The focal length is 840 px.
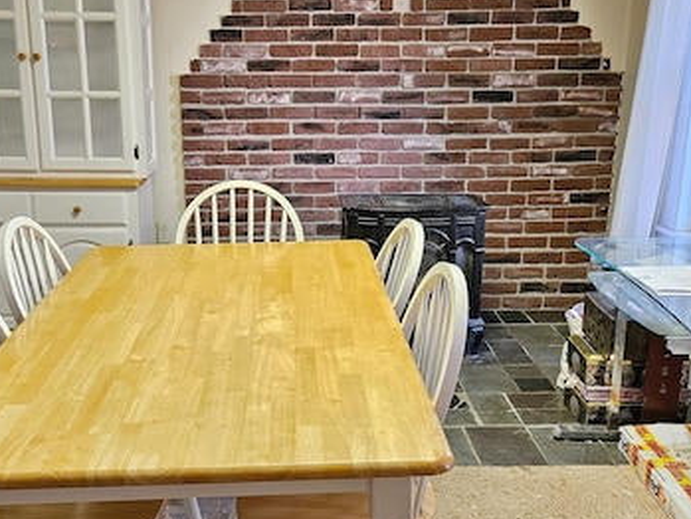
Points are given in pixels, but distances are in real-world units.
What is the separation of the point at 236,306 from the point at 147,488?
741mm

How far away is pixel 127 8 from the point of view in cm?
346

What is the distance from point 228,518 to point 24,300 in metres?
0.83

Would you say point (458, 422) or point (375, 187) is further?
point (375, 187)

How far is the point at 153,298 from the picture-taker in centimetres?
203

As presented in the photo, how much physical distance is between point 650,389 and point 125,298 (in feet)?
6.13

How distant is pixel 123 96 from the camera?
3.53 metres

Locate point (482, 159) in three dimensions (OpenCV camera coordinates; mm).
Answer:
(650, -476, 4053)

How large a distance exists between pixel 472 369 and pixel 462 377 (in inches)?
3.4

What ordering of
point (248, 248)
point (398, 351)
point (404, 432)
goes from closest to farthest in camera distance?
1. point (404, 432)
2. point (398, 351)
3. point (248, 248)

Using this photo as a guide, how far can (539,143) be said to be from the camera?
13.3 feet

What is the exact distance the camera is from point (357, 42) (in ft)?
12.8

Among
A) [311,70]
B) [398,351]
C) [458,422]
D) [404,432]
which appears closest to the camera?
[404,432]

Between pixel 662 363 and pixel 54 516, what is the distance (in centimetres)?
212

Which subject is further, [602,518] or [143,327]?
[602,518]

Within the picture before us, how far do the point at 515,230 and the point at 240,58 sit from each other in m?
1.55

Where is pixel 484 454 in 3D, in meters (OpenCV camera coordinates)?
(0.46, 0.64, 2.78)

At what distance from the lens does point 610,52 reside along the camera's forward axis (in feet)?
13.0

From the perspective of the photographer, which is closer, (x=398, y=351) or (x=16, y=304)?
(x=398, y=351)

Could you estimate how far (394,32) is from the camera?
154 inches

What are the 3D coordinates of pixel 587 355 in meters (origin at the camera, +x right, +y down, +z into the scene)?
(0.86, 0.35, 3.04)

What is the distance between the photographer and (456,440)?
2875mm

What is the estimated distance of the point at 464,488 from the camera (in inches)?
101
